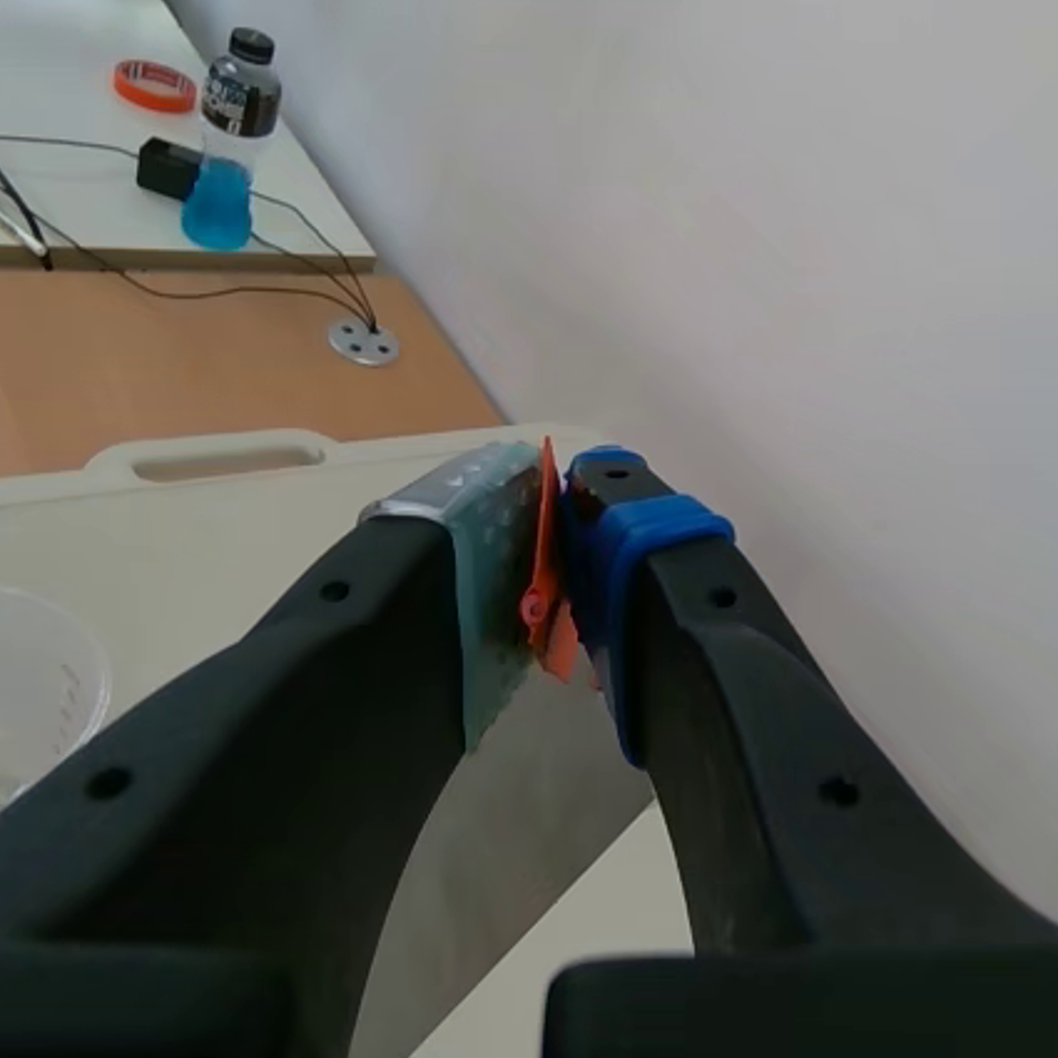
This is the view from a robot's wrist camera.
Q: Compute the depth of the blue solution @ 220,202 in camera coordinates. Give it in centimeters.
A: 99.5 centimeters
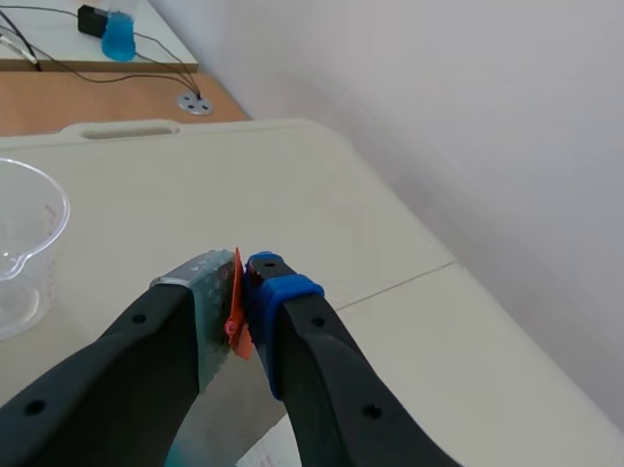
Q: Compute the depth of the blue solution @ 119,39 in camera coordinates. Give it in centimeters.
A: 91.2 centimeters
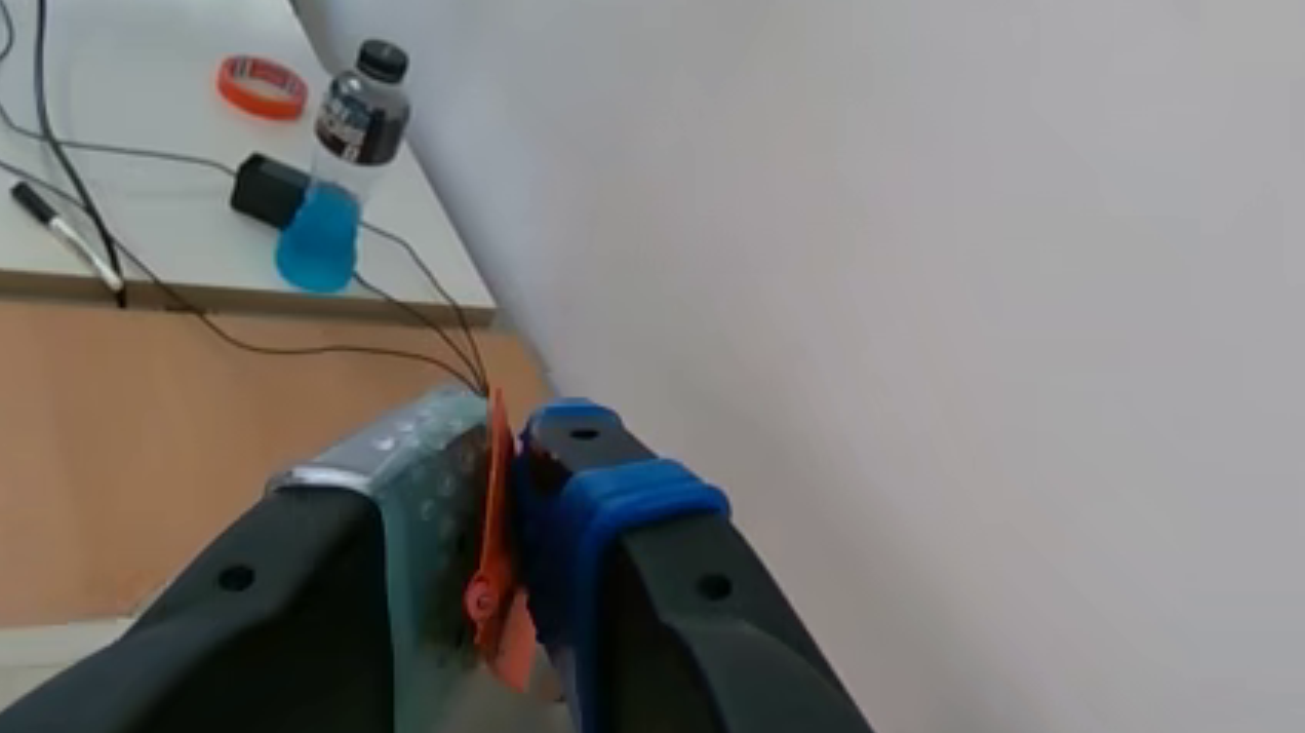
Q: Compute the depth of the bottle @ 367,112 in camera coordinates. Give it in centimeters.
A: 94.7 centimeters
